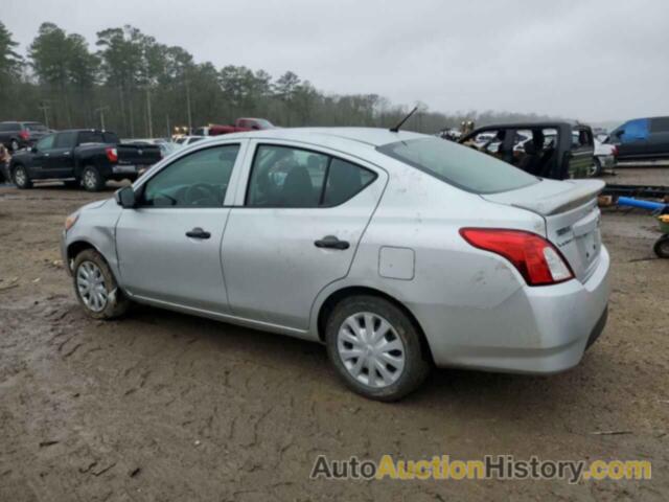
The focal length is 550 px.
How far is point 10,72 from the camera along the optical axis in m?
63.6

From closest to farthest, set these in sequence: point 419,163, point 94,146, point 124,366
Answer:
1. point 419,163
2. point 124,366
3. point 94,146

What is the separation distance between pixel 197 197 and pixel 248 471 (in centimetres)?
203

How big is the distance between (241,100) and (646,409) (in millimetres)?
75295

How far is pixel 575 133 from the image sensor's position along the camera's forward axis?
11.6 meters

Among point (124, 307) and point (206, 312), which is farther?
point (124, 307)

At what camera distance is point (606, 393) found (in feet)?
10.9

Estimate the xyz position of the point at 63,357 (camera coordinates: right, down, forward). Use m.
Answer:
(-1.99, 0.78, 4.01)

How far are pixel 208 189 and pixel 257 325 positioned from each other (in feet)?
3.39

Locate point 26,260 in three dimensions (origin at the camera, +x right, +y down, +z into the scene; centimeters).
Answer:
(-400, 13, 709)

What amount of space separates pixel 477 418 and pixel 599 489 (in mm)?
742

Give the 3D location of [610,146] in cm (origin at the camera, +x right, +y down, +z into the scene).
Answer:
(893, -336, 1764)

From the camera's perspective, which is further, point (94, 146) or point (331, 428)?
point (94, 146)

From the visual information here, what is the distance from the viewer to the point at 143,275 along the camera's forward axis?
4191 millimetres

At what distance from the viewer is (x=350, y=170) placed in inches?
127

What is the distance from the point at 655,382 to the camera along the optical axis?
3441mm

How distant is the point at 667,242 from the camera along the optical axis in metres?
6.67

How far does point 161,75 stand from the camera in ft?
243

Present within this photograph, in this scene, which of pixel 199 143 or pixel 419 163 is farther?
pixel 199 143

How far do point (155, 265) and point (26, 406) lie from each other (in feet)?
4.08

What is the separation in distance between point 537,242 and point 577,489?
115 cm

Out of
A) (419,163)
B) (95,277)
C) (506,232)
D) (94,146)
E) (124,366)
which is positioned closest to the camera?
(506,232)

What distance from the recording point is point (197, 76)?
72188mm
